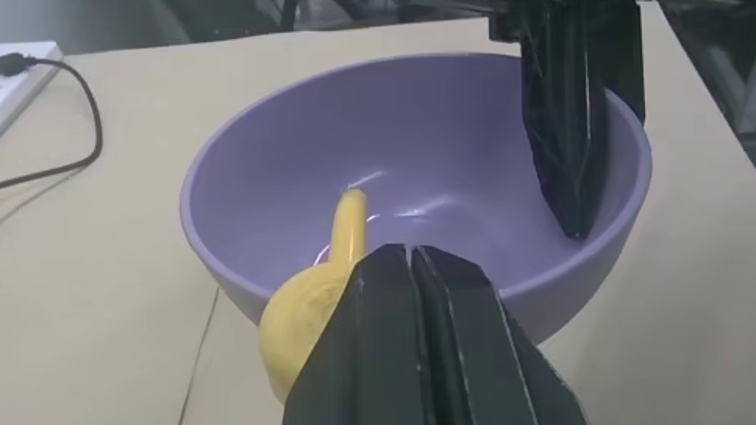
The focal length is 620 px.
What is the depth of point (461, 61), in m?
0.232
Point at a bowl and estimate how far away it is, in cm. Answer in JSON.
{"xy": [417, 172], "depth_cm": 24.4}
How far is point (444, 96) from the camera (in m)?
0.237
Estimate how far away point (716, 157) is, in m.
0.443
